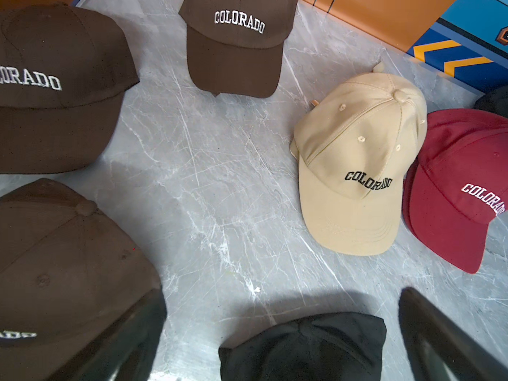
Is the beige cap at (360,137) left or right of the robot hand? Right.
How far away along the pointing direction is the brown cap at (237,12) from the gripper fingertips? About 14 inches.
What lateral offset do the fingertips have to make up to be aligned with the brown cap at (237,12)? Left by 3 inches.
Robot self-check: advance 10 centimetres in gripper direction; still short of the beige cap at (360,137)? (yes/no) Yes.
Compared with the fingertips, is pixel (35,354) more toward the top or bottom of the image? Bottom.
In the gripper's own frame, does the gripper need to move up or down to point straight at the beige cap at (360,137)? Down.
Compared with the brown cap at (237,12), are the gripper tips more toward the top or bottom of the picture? Bottom.
